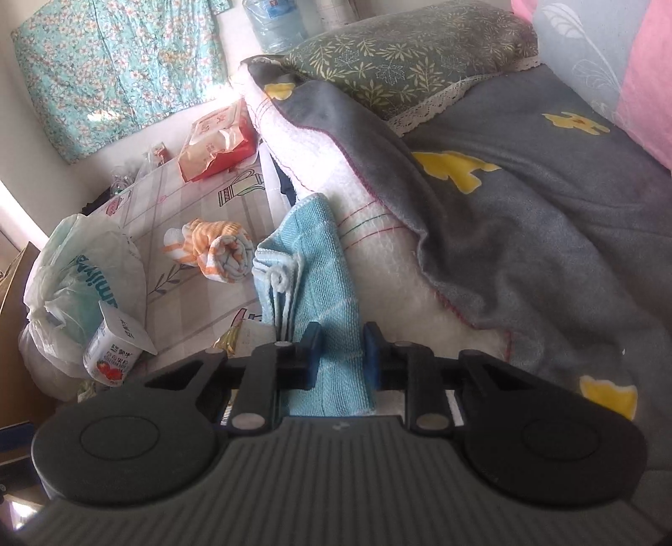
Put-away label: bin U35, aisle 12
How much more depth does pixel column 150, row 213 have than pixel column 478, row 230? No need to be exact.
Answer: 10 in
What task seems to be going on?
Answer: Picking up or placing a cloth
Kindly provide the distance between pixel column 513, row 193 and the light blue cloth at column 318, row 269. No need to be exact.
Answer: 6 in
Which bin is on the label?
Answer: U35
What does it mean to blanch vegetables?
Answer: Boil briefly, then cool in ice water
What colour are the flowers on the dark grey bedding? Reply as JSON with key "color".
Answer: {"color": "yellow"}
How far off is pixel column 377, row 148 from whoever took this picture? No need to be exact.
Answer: 9 in
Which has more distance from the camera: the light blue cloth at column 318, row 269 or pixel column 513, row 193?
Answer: Pixel column 513, row 193
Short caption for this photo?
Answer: Gripper over a cloth beside a bed
